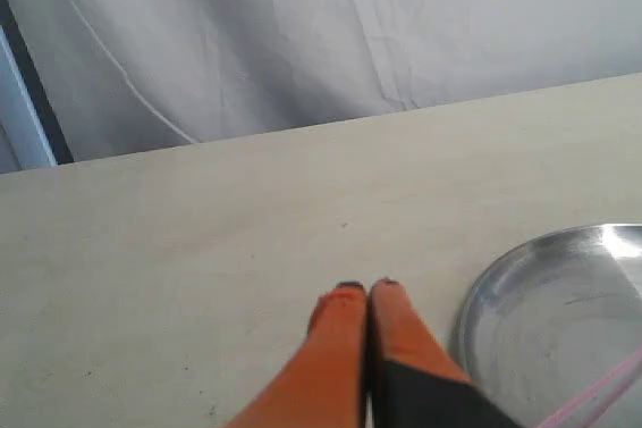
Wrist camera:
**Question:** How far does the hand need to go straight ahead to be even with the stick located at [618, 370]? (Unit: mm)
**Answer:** 162 mm

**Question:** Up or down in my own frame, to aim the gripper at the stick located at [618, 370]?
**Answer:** Down

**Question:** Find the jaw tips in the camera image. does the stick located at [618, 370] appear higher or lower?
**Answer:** Lower

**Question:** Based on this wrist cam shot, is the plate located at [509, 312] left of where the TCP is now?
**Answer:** Nope

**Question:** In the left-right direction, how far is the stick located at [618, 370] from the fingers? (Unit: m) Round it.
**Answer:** 0.15 m right

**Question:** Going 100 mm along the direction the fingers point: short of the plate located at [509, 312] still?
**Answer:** Yep

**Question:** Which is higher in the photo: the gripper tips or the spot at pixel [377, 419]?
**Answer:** The gripper tips

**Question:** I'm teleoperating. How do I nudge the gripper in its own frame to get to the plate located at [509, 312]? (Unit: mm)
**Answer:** 95 mm right, 141 mm down, 208 mm forward

